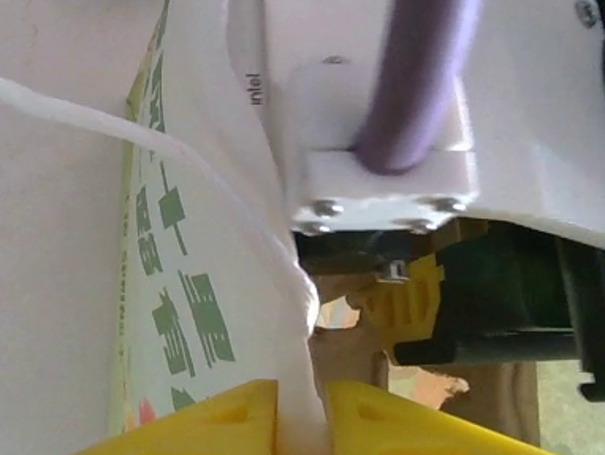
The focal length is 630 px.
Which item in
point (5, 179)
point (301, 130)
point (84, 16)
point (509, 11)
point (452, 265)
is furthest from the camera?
point (84, 16)

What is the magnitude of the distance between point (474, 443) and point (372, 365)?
12.8 cm

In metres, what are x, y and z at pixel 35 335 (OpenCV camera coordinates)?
(-0.128, 0.051, 0.300)

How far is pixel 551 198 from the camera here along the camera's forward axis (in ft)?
0.320

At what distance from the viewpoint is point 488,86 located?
9.7cm

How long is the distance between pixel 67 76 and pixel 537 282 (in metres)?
0.284

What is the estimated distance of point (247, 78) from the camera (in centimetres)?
9.5

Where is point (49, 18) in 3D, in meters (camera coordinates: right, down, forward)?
(-0.139, -0.115, 0.332)

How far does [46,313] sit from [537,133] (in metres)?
0.266

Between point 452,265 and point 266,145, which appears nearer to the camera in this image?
point 266,145

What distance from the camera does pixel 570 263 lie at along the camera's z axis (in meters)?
0.117

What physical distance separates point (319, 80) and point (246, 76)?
19 mm

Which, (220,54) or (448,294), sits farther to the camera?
(448,294)

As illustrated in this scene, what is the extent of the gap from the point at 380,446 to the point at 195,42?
0.067 m

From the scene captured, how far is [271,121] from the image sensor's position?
91mm

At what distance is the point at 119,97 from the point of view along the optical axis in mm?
340

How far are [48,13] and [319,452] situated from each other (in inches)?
12.76

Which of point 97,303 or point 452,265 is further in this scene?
point 97,303

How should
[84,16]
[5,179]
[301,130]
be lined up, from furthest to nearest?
1. [84,16]
2. [5,179]
3. [301,130]

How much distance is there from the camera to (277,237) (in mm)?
91

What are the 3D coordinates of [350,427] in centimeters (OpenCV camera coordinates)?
(0.6, 2.4, 7.7)

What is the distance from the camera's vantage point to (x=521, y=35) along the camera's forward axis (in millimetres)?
106

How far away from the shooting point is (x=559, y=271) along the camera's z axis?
0.423 feet
